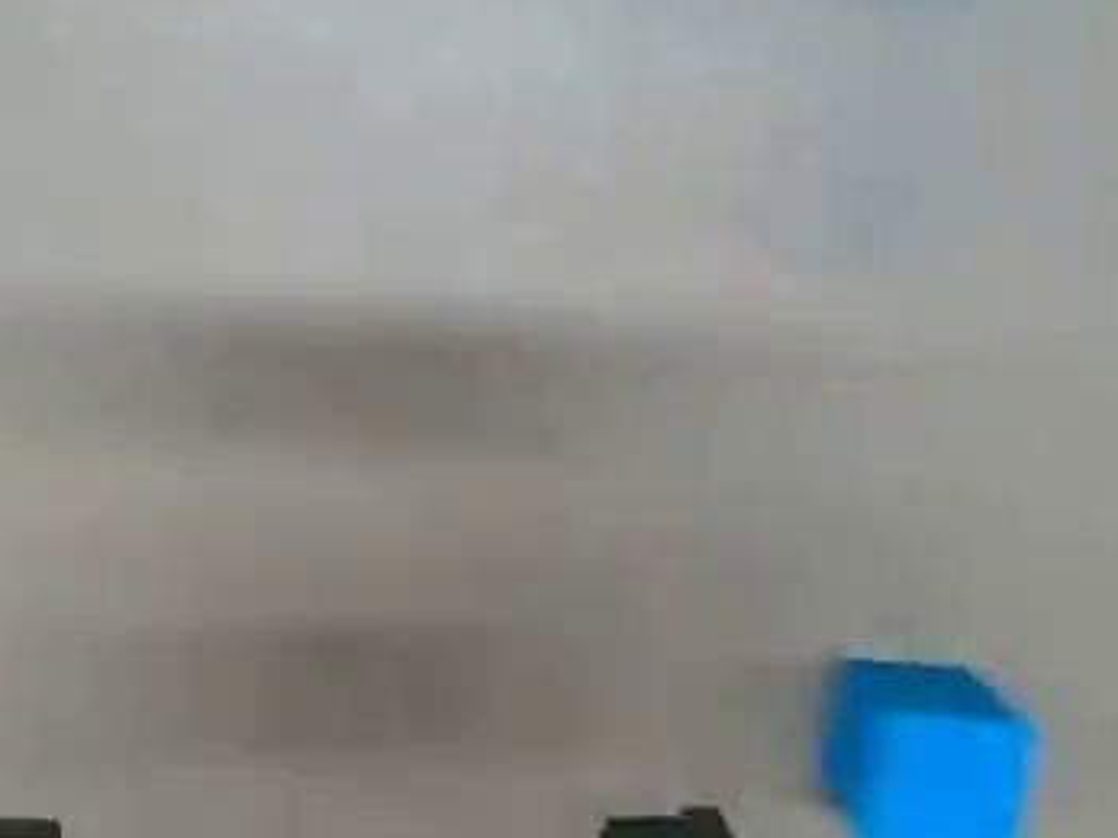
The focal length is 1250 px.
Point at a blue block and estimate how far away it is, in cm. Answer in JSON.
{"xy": [929, 752], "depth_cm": 28.1}
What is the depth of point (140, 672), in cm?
31.4
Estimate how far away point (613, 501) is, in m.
0.305
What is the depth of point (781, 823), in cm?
32.3
